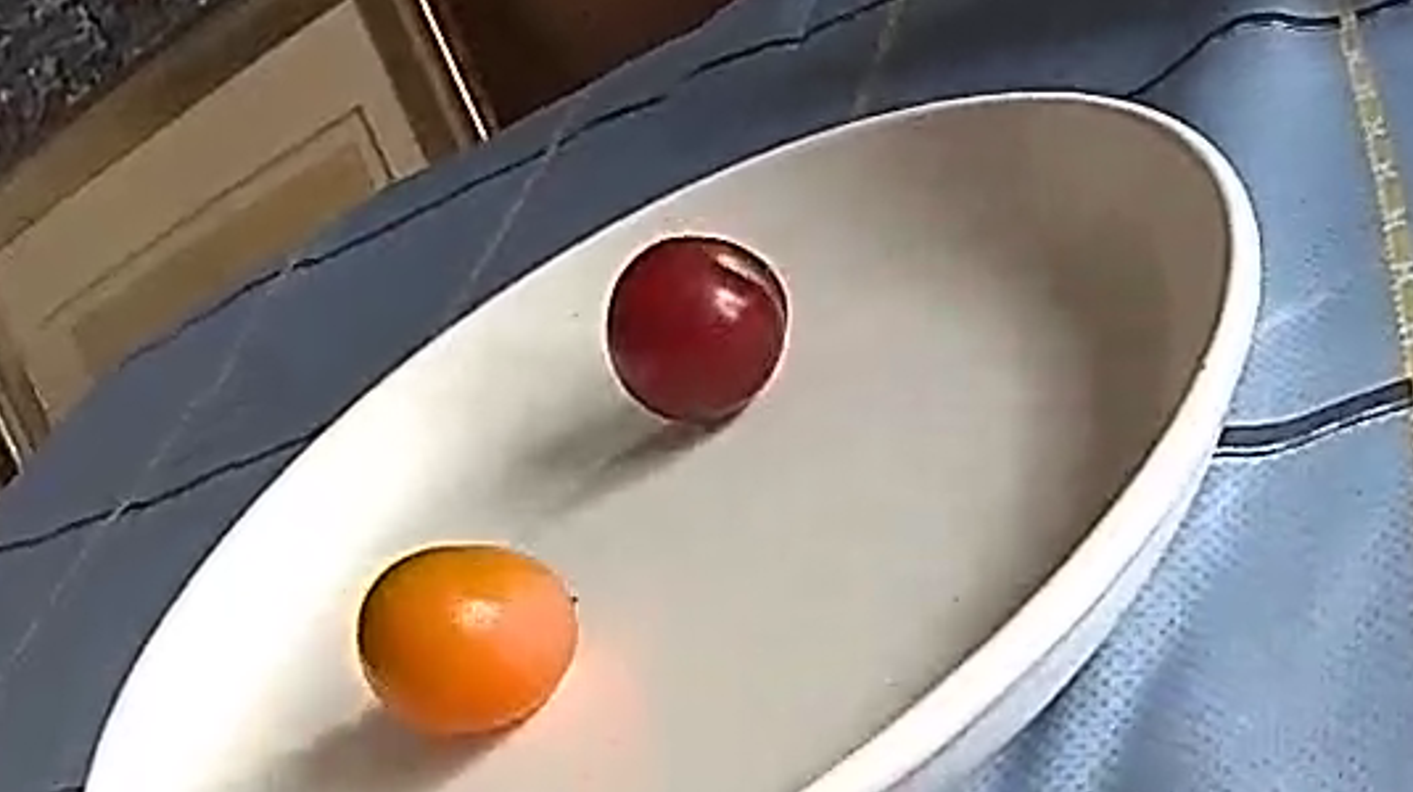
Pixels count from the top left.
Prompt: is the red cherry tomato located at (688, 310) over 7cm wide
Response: No.

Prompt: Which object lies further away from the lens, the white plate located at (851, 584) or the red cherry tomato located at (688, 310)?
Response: The red cherry tomato.

